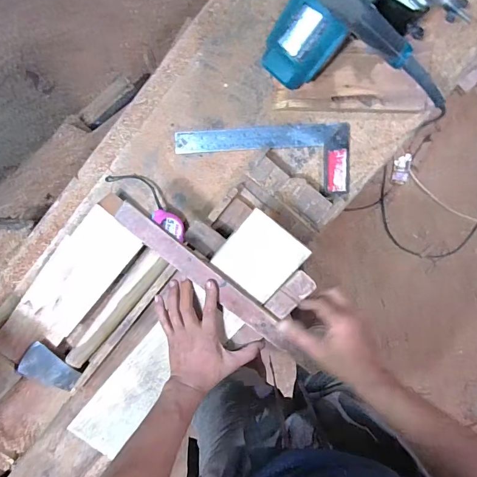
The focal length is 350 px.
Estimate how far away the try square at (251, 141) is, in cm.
63.4
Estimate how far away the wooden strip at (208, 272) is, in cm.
53.3
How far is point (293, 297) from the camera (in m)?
0.533
